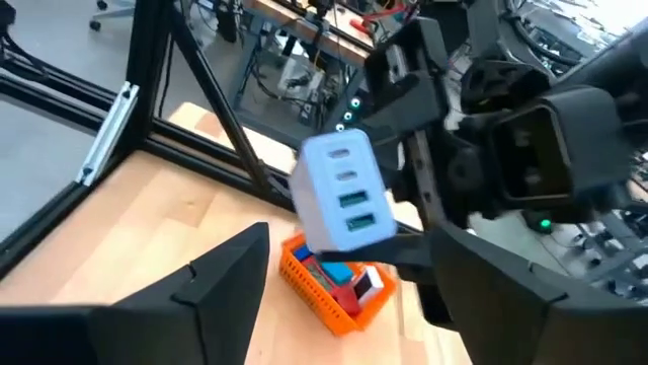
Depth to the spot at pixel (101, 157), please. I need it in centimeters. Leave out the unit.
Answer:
44
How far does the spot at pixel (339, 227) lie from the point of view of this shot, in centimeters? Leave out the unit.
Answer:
12
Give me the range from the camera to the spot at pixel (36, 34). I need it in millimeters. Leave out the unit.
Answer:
1892
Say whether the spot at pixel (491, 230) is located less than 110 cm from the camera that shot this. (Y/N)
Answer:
N.
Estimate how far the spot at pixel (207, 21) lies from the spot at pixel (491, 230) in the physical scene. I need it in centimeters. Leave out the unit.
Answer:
318
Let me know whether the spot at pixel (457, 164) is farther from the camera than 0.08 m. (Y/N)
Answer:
Y.
